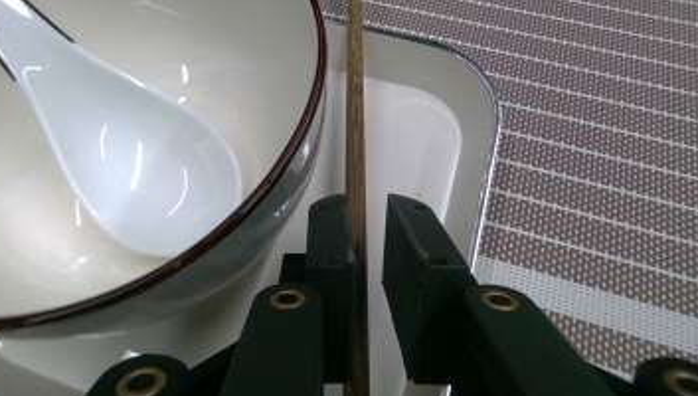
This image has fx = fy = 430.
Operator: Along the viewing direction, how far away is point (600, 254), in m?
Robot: 0.143
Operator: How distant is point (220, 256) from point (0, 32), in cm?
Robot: 9.2
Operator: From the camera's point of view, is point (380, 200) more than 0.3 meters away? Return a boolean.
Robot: false
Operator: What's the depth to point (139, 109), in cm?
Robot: 12.4
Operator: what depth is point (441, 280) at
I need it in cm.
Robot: 7.3
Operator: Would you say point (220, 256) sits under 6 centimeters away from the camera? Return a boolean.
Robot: false
